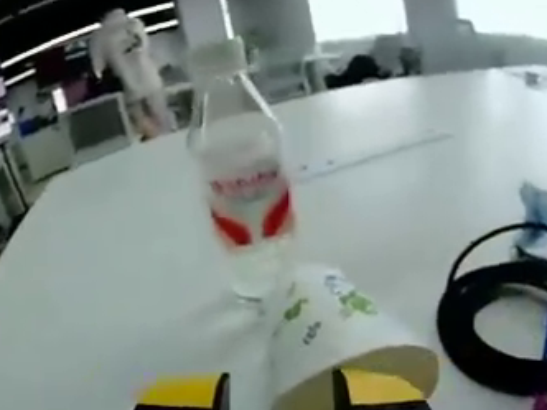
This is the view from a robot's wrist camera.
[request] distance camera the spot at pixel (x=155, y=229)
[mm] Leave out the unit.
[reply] 394
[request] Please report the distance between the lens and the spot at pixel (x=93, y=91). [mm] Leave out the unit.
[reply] 2242
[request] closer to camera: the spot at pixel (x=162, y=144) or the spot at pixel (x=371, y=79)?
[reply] spot at pixel (x=162, y=144)
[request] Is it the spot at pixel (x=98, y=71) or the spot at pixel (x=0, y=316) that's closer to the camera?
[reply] spot at pixel (x=0, y=316)
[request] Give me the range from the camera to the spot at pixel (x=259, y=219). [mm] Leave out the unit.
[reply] 194
